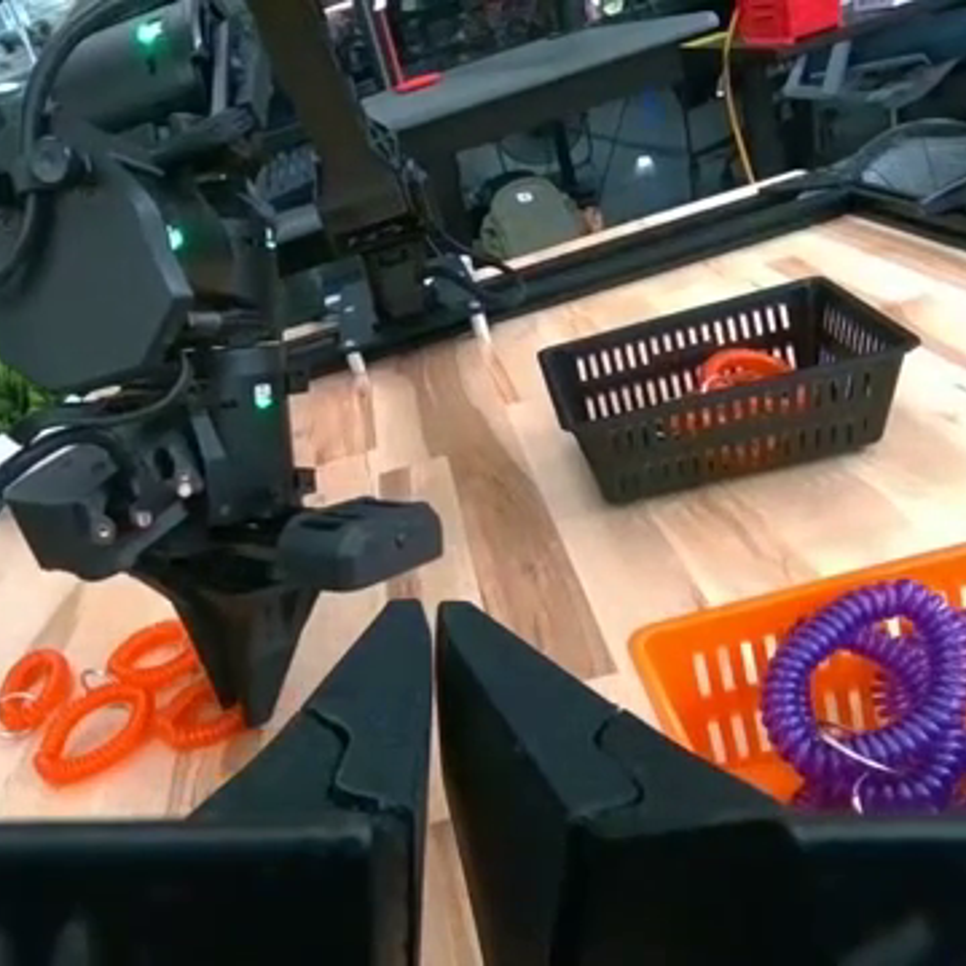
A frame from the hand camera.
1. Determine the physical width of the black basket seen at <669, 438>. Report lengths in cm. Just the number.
14.9
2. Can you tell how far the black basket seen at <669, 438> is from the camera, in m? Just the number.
0.407
